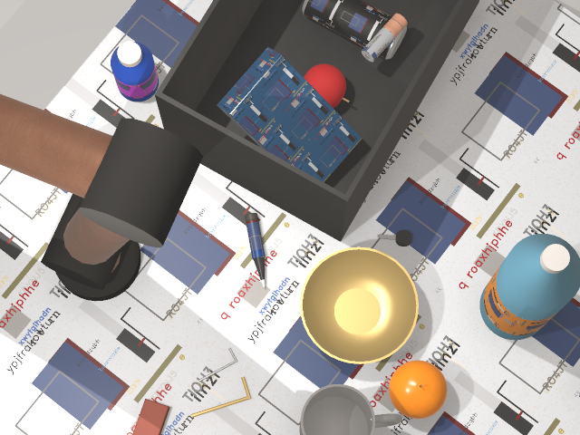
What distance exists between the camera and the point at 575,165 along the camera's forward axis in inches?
78.51

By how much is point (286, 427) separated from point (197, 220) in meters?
0.292

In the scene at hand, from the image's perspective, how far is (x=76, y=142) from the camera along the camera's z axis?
1.398m

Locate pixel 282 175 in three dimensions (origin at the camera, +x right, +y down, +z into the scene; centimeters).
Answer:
(-0.9, -5.0, 180.9)

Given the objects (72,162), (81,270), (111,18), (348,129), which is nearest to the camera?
(72,162)

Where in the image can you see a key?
[399,237]

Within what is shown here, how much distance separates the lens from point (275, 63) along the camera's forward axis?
6.084 ft

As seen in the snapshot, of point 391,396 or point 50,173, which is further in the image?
point 391,396

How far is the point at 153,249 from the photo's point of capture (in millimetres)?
1966

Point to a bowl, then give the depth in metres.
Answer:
(359,305), 1.946 metres

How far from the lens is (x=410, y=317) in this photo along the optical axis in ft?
6.264

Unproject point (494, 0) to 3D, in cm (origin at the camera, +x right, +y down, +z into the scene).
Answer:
(27.6, -29.3, 204.6)

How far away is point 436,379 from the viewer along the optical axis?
6.128 ft

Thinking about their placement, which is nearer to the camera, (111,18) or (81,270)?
(81,270)

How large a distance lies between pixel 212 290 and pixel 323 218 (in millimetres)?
178

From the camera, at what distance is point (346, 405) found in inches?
75.48

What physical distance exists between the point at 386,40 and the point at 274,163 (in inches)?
11.04

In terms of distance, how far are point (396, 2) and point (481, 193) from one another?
28.5 centimetres

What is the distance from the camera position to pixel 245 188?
6.502 feet
